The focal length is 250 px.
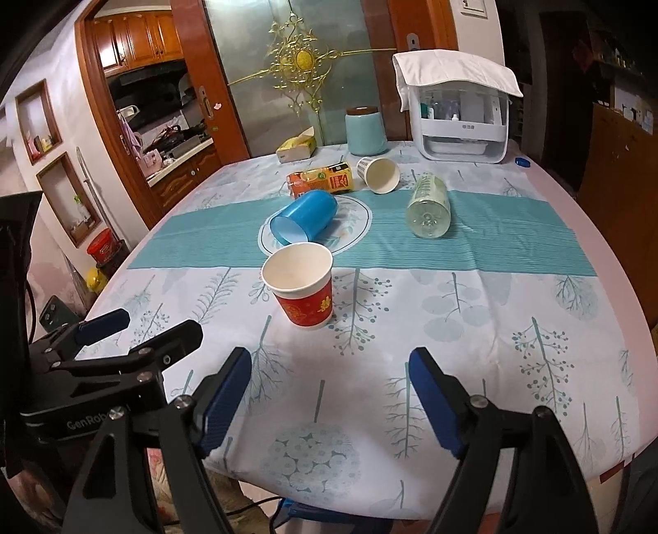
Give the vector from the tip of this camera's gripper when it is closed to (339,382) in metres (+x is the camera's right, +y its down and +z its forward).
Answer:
(0.008, 0.060, 0.102)

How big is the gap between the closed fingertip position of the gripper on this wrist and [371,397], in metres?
0.117

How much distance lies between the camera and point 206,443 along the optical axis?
6.1cm

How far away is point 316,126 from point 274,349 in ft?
2.591

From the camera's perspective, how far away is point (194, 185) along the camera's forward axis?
61.27 inches

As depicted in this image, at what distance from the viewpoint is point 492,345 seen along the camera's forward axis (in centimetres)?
21.9

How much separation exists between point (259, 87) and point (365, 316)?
87.7cm

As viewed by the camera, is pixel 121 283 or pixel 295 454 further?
pixel 121 283

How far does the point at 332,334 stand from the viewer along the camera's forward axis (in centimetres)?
27.1

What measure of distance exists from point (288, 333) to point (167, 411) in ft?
0.711

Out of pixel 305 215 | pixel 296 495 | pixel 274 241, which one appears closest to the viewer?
pixel 296 495

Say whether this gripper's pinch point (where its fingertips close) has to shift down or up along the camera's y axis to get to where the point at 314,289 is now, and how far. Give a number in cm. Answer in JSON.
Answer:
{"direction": "up", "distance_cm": 3.0}

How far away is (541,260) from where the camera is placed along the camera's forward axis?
27.6cm

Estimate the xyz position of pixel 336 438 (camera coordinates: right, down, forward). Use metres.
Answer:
(0.006, 0.138, 0.193)

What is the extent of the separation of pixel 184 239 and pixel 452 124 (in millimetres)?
678

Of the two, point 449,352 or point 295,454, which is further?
point 449,352

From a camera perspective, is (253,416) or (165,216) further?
(165,216)

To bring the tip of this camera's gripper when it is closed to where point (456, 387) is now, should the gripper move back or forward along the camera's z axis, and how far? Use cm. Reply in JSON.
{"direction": "back", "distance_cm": 4.9}

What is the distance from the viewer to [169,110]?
1.559m

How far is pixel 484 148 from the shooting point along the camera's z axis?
0.498 meters

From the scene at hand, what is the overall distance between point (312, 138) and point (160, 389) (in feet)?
2.655

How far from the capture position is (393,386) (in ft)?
0.714

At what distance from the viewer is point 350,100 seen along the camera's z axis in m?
0.678

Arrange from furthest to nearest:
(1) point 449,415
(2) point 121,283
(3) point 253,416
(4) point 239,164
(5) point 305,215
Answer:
(4) point 239,164 → (2) point 121,283 → (5) point 305,215 → (3) point 253,416 → (1) point 449,415

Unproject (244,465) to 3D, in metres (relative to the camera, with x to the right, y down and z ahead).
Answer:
(-0.081, 0.173, 0.182)

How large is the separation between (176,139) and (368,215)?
73.20 inches

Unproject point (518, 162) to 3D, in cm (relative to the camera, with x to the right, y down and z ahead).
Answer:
(53.0, -34.1, 49.8)
